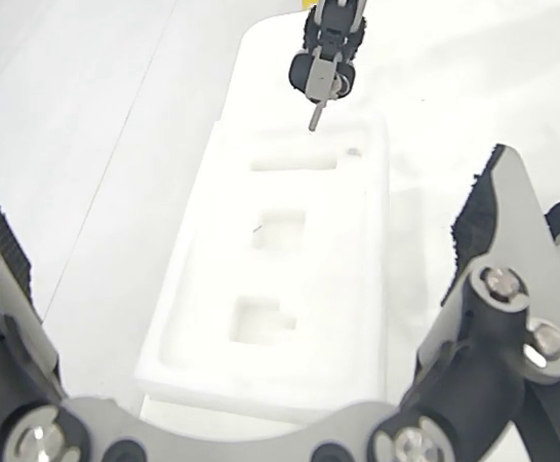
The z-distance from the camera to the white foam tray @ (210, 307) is 46 centimetres.
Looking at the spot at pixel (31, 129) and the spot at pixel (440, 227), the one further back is the spot at pixel (31, 129).
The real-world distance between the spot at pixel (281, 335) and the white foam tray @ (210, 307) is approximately 7 centimetres.
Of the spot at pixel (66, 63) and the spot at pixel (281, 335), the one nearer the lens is the spot at pixel (281, 335).
